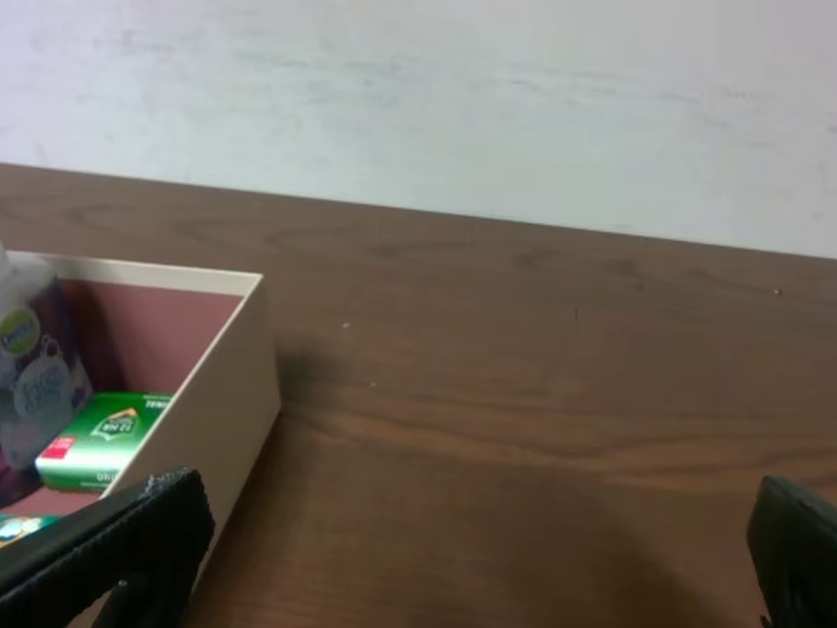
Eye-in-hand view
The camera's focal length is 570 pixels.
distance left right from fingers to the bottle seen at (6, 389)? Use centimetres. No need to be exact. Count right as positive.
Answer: -21
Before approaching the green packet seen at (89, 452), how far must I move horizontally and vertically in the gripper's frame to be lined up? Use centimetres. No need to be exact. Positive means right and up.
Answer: -18, -10
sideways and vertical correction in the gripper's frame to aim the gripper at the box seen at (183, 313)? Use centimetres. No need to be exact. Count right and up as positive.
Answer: -15, -5
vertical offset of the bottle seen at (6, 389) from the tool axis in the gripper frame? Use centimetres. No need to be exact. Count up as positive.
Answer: -6
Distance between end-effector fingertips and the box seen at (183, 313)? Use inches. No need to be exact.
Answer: 10
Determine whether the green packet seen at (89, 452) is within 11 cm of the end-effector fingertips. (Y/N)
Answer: N
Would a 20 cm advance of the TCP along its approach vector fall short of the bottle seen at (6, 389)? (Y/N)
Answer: N
